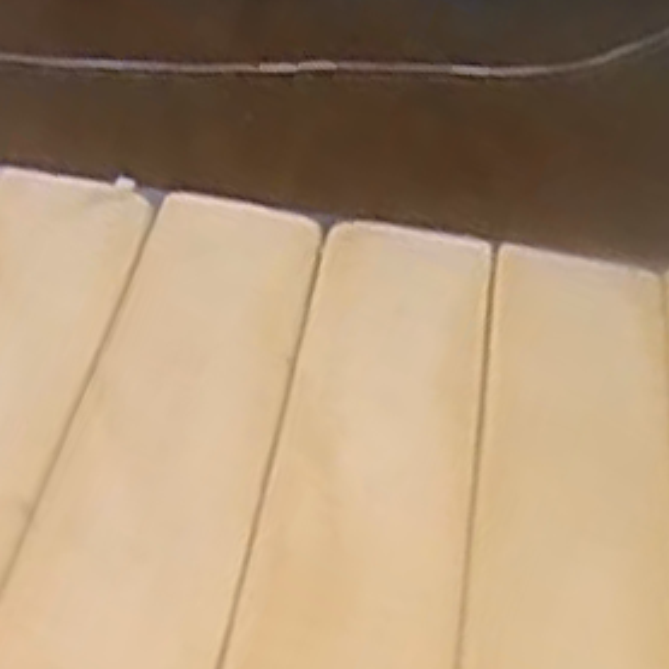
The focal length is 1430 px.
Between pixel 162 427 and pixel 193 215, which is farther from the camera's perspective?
pixel 193 215

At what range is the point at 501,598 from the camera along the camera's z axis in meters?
0.495

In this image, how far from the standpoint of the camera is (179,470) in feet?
1.709

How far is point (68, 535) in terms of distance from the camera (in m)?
0.487

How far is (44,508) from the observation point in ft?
1.630

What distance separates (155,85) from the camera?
8.235 ft

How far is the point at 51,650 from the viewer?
44.3cm

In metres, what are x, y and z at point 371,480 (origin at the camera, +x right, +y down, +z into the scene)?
(0.014, 0.055, 0.535)

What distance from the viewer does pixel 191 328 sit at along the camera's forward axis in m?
0.593

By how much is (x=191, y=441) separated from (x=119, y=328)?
7.4 cm

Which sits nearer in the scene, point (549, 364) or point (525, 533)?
point (525, 533)

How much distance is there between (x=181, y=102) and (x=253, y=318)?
6.468 ft

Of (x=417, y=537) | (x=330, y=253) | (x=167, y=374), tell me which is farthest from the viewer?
(x=330, y=253)

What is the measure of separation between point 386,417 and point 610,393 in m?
0.100

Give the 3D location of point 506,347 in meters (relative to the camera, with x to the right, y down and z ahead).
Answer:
(0.073, 0.006, 0.617)

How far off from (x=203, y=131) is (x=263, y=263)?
195.2 centimetres

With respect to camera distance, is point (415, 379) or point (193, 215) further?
point (193, 215)

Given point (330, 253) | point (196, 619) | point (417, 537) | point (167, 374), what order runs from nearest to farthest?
1. point (196, 619)
2. point (417, 537)
3. point (167, 374)
4. point (330, 253)

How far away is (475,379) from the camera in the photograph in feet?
1.953

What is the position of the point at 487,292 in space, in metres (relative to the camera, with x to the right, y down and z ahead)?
(0.068, -0.018, 0.644)

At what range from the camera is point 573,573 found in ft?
1.672

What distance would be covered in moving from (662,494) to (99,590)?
0.222 meters

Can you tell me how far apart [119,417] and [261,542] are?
84 mm
